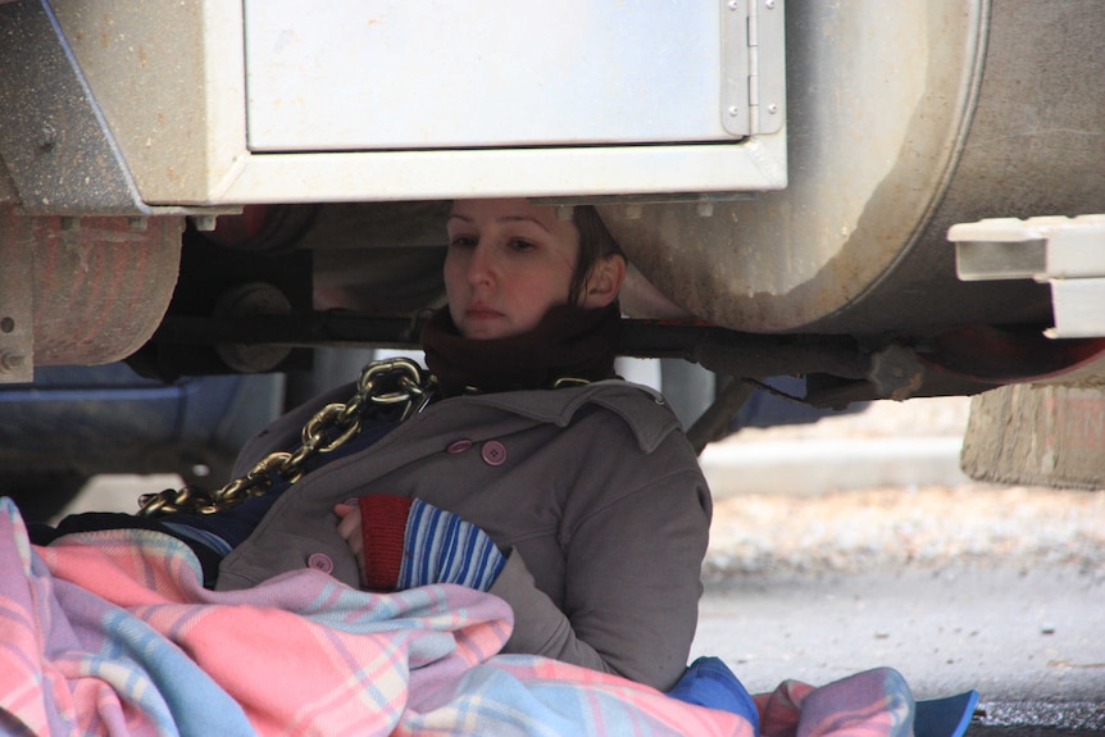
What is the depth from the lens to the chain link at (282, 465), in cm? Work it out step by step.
Opposite edges: (147, 516), (418, 363)
Actual size across the line of sight ≈ 32.2 cm
Apparent size = √((418 - 147)² + (516 - 363)²) = 311 px
Focal length ≈ 8400 px
Depth = focal length × actual size / apparent size = 8400 × 32.2 / 311 = 869.7 cm
